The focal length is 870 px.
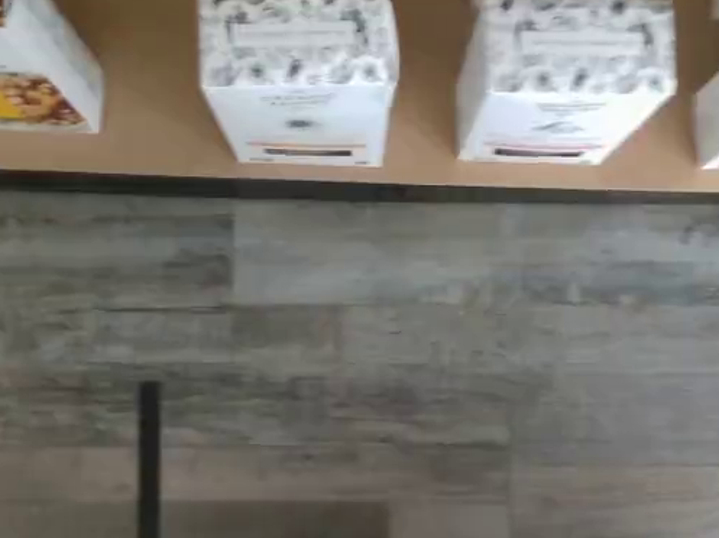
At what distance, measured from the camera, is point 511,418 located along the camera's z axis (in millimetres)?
769

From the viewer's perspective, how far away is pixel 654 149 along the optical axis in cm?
73.8

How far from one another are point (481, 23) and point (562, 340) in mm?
317

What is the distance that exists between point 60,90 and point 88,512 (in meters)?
0.359

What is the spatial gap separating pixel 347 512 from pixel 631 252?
347 mm

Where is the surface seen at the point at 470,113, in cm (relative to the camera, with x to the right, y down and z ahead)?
(8.3, -11.6, 64.9)

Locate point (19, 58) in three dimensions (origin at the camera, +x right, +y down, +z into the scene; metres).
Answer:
(-0.220, -0.136, 0.580)

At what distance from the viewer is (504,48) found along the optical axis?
55.8 cm

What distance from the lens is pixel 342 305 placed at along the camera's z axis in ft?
2.583

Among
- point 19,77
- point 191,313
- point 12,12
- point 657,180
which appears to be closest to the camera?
point 12,12

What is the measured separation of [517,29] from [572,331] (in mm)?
320

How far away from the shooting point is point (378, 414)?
0.771m

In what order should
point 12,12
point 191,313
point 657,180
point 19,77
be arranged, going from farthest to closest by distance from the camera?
point 191,313
point 657,180
point 19,77
point 12,12

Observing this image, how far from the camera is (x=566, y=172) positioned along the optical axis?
2.400ft

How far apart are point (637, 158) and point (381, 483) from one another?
357 millimetres

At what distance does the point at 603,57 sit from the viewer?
0.556 meters

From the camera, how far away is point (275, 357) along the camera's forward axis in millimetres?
779

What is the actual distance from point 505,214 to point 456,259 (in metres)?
0.063

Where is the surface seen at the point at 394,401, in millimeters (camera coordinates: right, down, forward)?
(31, 118, 773)

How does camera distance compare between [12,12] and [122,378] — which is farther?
[122,378]

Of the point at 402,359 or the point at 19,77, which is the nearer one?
the point at 19,77

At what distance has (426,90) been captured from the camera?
2.441ft

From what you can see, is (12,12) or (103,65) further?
(103,65)
